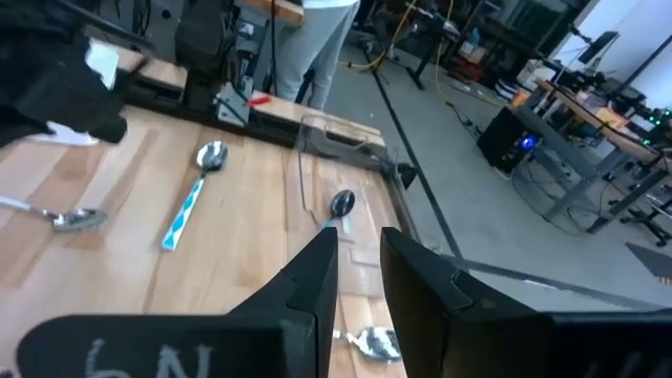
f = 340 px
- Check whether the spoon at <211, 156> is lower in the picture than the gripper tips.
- No.
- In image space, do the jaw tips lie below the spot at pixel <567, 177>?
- Yes.
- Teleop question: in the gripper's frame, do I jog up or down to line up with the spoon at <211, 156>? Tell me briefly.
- Shift down.
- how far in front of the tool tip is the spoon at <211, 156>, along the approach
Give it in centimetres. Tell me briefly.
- Roughly 38.1 centimeters ahead of the tips.
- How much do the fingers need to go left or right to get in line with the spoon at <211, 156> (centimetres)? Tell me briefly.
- Close to 18.9 centimeters left.
